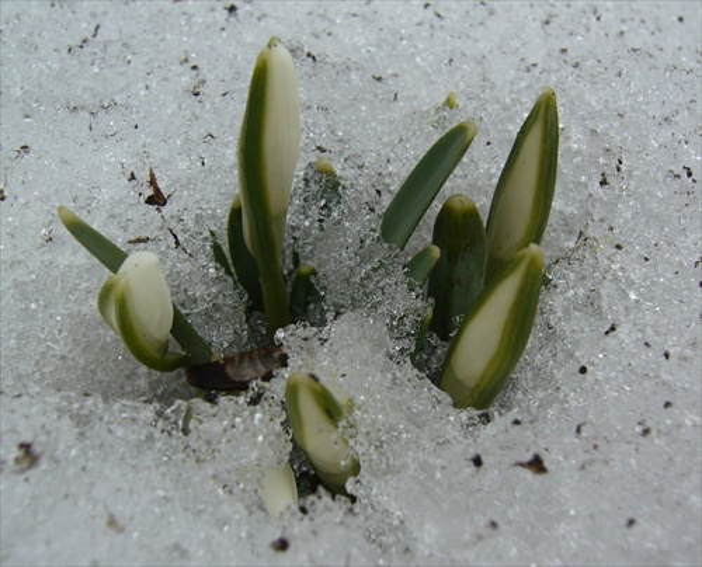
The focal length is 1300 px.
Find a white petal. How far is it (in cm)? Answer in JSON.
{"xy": [148, 294], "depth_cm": 22.3}
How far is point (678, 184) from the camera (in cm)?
28.2
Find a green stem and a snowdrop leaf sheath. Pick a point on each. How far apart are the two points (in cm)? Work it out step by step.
Green stem: pixel (114, 265), depth ≈ 23.9 cm
Snowdrop leaf sheath: pixel (270, 170), depth ≈ 22.6 cm
Offset across the image ≈ 3.4 cm
Depth offset = 23.9 - 22.6 = 1.3 cm
Total distance = sqrt(offset across the image^2 + depth offset^2) = sqrt(3.4^2 + 1.3^2) = 3.6 cm
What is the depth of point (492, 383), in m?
0.233
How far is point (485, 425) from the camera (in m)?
0.229
